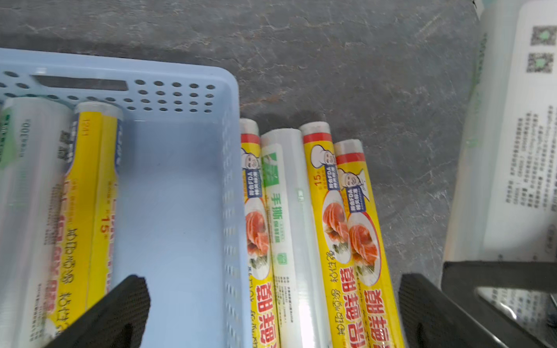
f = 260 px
<question>how far away is the surface at (320, 217) from the surface at (131, 309)</question>
<answer>211 millimetres</answer>
<question>Please tell me the depth of the surface at (131, 309) as seen from the camera.</question>
<answer>93 millimetres</answer>
<question>The surface at (420, 314) closer than the surface at (320, 217)? Return a boolean.</question>
<answer>true</answer>
<question>Check if the surface at (240, 338) is closer to camera than the surface at (465, 332). Return a boolean.</question>
<answer>false</answer>
<question>How far away does the surface at (425, 283) sit from the point where this was shot?</question>
<answer>90 millimetres</answer>
